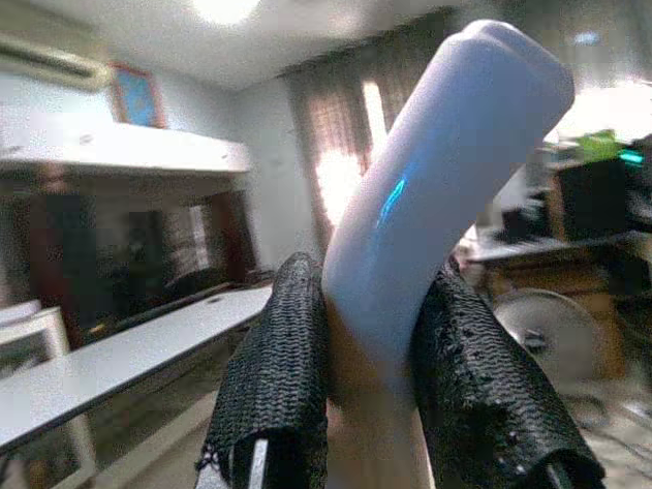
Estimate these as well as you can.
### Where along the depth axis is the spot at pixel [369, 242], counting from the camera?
Estimated at 0.075 m.

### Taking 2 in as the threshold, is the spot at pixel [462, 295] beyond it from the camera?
yes

